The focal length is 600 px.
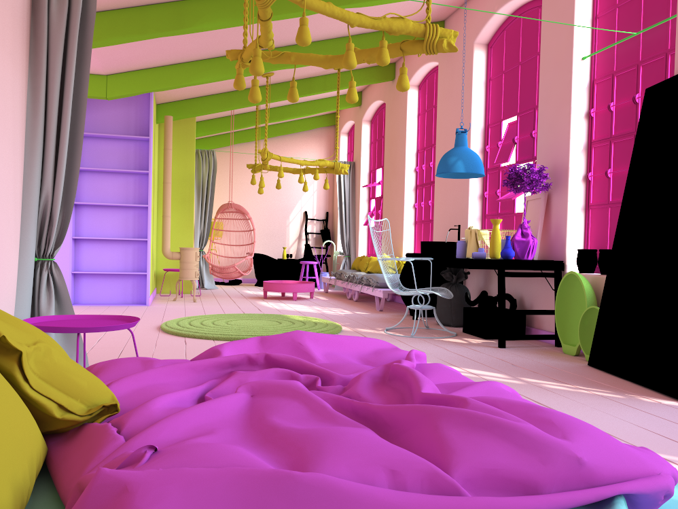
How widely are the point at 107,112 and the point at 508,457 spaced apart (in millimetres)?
8216

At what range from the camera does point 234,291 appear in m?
11.6

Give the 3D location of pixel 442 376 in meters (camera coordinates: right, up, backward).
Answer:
(0.41, -0.48, -2.38)

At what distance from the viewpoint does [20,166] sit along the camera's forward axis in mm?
3667

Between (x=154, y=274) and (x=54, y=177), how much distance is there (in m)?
6.20

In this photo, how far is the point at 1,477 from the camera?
1.14 metres

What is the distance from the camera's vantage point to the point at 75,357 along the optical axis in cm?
382

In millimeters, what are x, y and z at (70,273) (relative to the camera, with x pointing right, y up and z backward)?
(-3625, -257, -8106)

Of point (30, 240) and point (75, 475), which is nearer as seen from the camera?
point (75, 475)

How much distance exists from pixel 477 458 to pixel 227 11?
5.37m

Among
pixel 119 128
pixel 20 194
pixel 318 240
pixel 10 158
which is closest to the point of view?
pixel 10 158

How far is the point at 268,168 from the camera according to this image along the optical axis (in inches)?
397

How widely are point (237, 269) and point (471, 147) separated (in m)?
4.42

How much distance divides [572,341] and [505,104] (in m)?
3.24

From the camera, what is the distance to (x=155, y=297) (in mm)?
9797

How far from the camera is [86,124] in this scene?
8.35 metres

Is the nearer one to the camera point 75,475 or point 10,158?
point 75,475

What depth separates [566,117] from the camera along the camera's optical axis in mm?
5776

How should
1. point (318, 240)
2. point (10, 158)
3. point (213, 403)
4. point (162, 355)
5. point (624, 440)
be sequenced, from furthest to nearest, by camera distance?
point (318, 240), point (162, 355), point (10, 158), point (624, 440), point (213, 403)

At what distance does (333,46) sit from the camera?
26.8 feet

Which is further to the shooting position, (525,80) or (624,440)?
(525,80)

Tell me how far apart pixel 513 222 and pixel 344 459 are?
6093 mm

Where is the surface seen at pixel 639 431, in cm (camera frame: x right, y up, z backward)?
(150, -88, -301)
